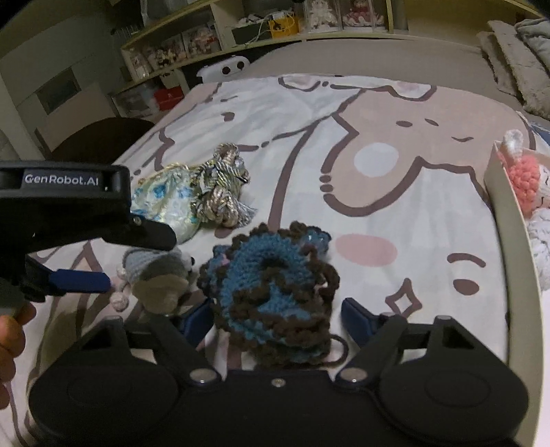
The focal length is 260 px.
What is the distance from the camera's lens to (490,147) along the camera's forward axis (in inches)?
8.90

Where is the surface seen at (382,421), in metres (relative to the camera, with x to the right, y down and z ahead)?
(0.021, 0.038, 0.040)

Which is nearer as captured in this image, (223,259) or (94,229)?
(94,229)

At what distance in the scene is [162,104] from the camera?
1.238 m

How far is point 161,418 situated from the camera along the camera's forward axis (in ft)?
0.124

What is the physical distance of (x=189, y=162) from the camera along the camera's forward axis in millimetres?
304

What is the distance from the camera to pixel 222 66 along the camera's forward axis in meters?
0.807

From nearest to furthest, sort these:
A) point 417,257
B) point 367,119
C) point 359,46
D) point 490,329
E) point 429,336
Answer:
point 429,336
point 490,329
point 417,257
point 367,119
point 359,46

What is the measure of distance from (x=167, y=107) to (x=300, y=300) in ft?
5.020

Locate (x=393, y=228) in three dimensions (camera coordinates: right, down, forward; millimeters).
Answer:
(90, -8, 191)

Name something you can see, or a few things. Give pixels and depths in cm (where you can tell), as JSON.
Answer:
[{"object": "cartoon-print bedspread", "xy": [344, 138], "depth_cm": 27.7}, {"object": "blue-and-brown crocheted ring-shaped scrunchie", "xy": [272, 285]}]

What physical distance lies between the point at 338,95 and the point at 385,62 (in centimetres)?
28.6

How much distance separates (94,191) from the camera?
7.6cm

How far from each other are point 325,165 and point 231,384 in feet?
0.766

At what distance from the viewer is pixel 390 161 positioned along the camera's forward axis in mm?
239

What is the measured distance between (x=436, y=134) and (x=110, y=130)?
3.599 ft

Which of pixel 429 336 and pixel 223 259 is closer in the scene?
pixel 429 336

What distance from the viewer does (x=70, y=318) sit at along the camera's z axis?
175 millimetres
